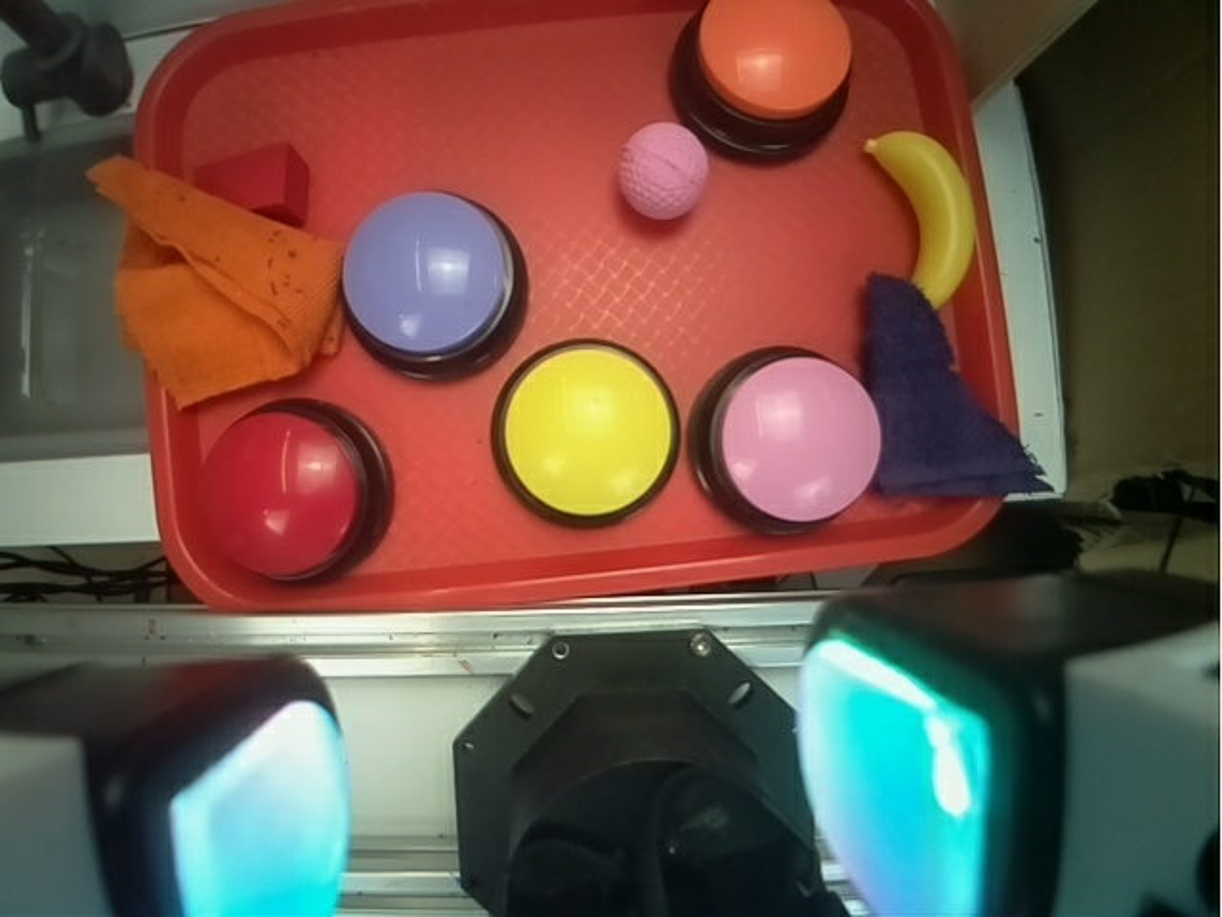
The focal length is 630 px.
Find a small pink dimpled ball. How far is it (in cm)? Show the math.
Position in the image: (663, 170)
Edges: (663, 123), (663, 220)
Size in the image = 220 - 123 = 97 px
Actual size ≈ 4.2 cm
Distance from the camera = focal length · actual size / size in the image = 630 · 4.2 / 97 = 27.3 cm
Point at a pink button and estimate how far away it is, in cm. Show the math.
Position in the image: (800, 436)
Edges: (799, 358), (799, 522)
Size in the image = 522 - 358 = 164 px
Actual size ≈ 7.3 cm
Distance from the camera = focal length · actual size / size in the image = 630 · 7.3 / 164 = 28.0 cm
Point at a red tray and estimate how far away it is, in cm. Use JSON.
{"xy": [480, 79], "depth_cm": 31.0}
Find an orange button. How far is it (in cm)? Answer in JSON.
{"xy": [768, 58], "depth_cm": 27.2}
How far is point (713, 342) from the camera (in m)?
0.306
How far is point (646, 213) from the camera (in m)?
0.290
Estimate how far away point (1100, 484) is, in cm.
29.5
